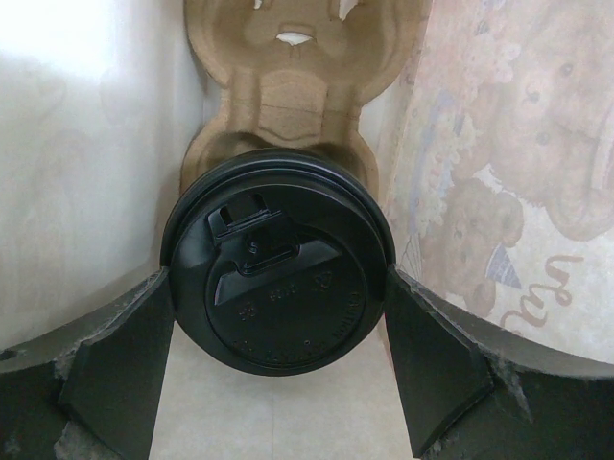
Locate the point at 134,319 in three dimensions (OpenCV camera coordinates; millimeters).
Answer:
(-43, 22, 101)

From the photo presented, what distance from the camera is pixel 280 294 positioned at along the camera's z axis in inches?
5.72

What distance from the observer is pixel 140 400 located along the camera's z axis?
106 millimetres

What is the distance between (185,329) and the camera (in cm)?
14.5

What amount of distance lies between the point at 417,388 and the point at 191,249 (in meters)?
0.081

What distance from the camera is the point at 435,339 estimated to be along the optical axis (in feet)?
0.325

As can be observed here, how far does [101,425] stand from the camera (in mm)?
83

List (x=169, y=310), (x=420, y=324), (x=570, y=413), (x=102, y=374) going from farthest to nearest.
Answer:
(x=169, y=310)
(x=420, y=324)
(x=102, y=374)
(x=570, y=413)

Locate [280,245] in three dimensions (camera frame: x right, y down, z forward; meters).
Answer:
(-0.009, 0.005, 0.140)

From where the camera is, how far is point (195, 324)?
0.477 ft

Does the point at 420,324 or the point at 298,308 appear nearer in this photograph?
the point at 420,324

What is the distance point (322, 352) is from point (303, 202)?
0.058 meters

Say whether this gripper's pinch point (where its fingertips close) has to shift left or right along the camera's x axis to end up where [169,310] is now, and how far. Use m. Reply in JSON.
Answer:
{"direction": "left", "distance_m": 0.035}

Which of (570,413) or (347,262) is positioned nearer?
(570,413)

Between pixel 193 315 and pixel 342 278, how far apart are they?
54 mm

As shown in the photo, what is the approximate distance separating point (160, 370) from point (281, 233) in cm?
5.7

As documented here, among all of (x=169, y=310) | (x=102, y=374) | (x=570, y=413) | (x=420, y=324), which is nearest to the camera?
(x=570, y=413)

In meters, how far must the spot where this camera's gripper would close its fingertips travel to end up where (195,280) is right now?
0.030

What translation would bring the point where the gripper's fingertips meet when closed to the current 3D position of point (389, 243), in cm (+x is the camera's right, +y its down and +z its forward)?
(3.9, -1.2, 0.2)

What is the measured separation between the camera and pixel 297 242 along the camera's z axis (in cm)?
14.0

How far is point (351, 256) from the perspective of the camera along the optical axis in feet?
0.470

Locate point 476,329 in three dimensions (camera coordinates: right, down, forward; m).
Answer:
(0.037, 0.022, 0.093)

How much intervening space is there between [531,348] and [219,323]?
0.099 meters

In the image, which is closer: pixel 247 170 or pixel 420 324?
pixel 420 324

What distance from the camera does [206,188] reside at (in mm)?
139

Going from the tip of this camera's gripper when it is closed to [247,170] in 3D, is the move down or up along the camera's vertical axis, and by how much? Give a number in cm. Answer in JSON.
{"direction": "up", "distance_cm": 3.8}

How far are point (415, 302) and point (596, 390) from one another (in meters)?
0.064
